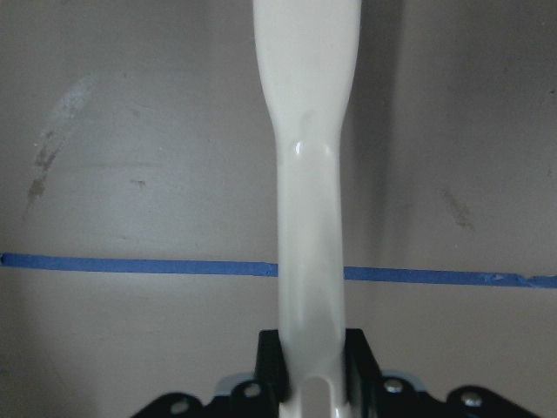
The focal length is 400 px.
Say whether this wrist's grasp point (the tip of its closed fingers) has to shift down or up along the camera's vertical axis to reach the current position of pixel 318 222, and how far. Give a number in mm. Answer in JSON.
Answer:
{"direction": "up", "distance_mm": 53}

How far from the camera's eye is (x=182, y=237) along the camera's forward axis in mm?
246

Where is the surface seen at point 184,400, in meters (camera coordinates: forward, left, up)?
(0.107, 0.026, -0.051)

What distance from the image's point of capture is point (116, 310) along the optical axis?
0.26 metres

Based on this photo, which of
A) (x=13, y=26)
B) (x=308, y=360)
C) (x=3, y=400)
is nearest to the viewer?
(x=308, y=360)

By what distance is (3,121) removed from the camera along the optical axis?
224 millimetres

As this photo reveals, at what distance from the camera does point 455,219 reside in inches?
9.88

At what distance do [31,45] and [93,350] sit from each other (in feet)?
0.61

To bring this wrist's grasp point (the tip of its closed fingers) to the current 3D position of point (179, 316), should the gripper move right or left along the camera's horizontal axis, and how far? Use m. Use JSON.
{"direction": "left", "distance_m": 0.076}

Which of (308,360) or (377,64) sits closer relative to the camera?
(308,360)

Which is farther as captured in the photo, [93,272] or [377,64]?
[93,272]

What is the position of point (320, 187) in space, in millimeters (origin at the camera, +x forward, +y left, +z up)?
(144, -14, 8)

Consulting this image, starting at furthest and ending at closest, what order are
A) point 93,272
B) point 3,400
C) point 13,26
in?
point 3,400, point 93,272, point 13,26

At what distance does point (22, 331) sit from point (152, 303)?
0.283ft

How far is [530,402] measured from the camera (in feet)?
0.95

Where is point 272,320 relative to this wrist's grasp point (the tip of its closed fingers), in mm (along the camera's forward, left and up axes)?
(104, 17, -15)

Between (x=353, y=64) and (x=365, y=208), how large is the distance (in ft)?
0.38

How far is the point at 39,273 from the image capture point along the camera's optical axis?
0.814ft

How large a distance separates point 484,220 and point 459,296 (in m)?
0.05

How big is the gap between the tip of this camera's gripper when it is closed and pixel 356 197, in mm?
112

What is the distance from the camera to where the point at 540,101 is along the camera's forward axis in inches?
9.22

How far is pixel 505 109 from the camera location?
23.4cm

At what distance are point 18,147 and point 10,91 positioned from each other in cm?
3.1

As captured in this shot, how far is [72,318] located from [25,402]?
7.5 centimetres

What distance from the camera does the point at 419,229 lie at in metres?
0.25

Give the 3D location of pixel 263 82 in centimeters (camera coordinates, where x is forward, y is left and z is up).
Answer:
(14.6, 0.6, 4.6)

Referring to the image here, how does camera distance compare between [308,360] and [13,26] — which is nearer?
[308,360]
